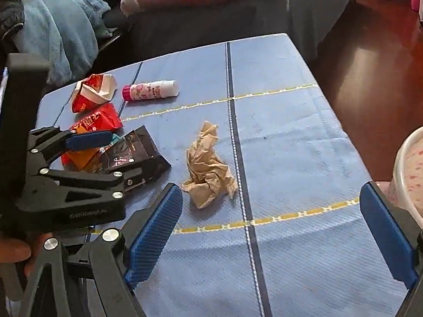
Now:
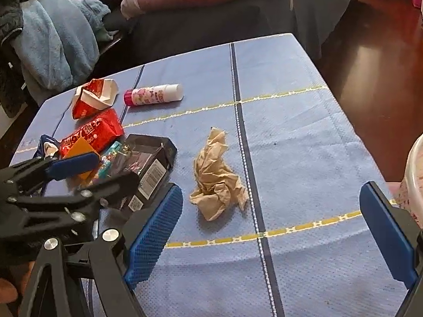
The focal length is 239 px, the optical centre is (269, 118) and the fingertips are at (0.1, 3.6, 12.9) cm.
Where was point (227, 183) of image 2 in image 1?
[217, 172]
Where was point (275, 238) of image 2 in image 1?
[262, 226]
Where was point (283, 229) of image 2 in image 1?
[269, 217]
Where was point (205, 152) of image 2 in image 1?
[197, 143]
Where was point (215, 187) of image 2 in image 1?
[206, 176]
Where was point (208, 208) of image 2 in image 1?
[199, 195]
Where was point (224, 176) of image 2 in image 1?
[215, 166]
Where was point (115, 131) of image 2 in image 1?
[114, 123]
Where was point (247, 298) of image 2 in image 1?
[233, 282]
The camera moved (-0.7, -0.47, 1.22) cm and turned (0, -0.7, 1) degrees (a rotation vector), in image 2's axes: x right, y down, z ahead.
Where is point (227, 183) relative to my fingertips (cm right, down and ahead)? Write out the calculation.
In image 1: (217, 172)
Lens distortion: small
Corrected for the turn = (217, 172) rotated by (0, 0.7, -1) degrees = (221, 173)
Disparity in y = 173 - 183 = -10 px
Pixels from centre = 173 - 118 = 55 px
Depth = (focal length * move down - pixels from centre * move ahead) / disparity = (239 * (-0.47) - 55 * 1.22) / (-10) = (-112.33 - 67.1) / (-10) = -179.43 / (-10) = 17.9 cm
Right of the camera ~ -3.3 cm
Down from the camera ~ 5.0 cm
Offset = (right, down, depth) - fingertips = (-3.3, 5.0, 17.9) - (0.1, 3.6, 12.9) = (-3.4, 1.4, 5.0) cm
If I closed now, would that point be between the fingertips? no
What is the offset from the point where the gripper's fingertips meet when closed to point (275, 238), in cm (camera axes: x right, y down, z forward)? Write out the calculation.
In image 1: (262, 226)
Lens distortion: too large to triangulate
Depth ~ 16.4 cm
Right of the camera ~ 0.5 cm
Down from the camera ~ 9.0 cm
Offset = (right, down, depth) - fingertips = (0.5, 9.0, 16.4) - (0.1, 3.6, 12.9) = (0.4, 5.4, 3.5) cm
If I closed now, would that point be between the fingertips? no
